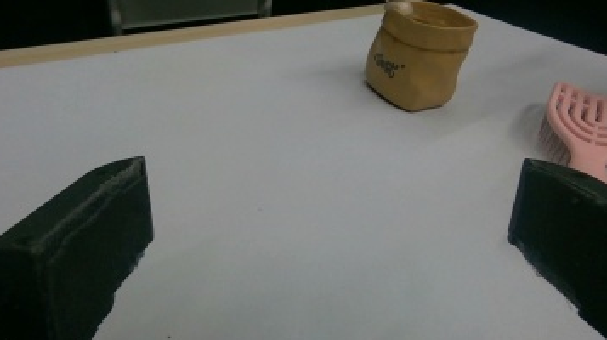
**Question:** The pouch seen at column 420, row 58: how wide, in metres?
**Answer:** I'd say 0.075 m.

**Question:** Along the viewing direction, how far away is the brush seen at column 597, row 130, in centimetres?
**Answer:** I'd estimate 27.5 cm.

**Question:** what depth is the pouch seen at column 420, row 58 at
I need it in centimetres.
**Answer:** Somewhere near 29.9 cm.

